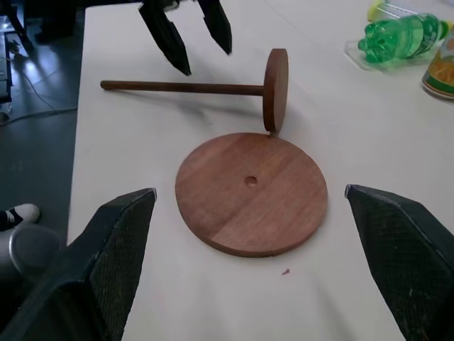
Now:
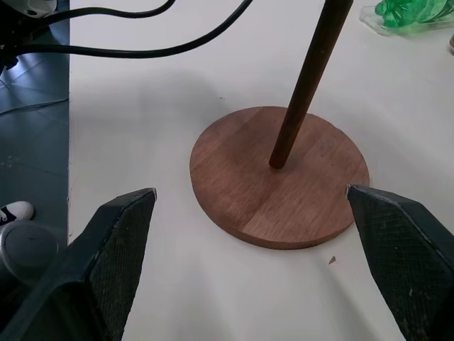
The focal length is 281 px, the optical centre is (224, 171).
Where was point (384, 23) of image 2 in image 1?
[365, 58]
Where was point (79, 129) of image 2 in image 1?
[85, 145]
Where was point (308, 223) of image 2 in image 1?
[268, 236]
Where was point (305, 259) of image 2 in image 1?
[264, 267]
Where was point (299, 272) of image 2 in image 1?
[257, 277]
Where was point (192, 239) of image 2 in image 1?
[171, 244]
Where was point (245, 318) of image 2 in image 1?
[207, 312]
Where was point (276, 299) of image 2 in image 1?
[235, 298]
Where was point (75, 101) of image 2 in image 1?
[83, 119]
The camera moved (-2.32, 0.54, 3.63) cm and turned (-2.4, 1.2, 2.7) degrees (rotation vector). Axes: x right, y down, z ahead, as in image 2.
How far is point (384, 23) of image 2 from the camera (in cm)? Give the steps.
Same point in image 1: (365, 58)
Lens distortion: small
Corrected for the turn = (365, 58) rotated by (2.4, -1.2, -2.7) degrees = (354, 39)
Shift in x = 354 − 384 = -30 px
Pixels from centre = 354 − 224 = 130 px
Depth = (focal length × move right − pixels from centre × move ahead) / shift = (281 × (-2.32) − 130 × 3.63) / (-30) = (-651.92 − 471.9) / (-30) = -1123.82 / (-30) = 37.5 cm
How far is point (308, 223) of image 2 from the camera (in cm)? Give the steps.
Same point in image 1: (268, 236)
Lens distortion: small
Corrected for the turn = (268, 236) rotated by (2.4, -1.2, -2.7) degrees = (264, 222)
Shift in x = 264 − 308 = -44 px
Pixels from centre = 264 − 224 = 40 px
Depth = (focal length × move right − pixels from centre × move ahead) / shift = (281 × (-2.32) − 40 × 3.63) / (-44) = (-651.92 − 145.2) / (-44) = -797.12 / (-44) = 18.1 cm
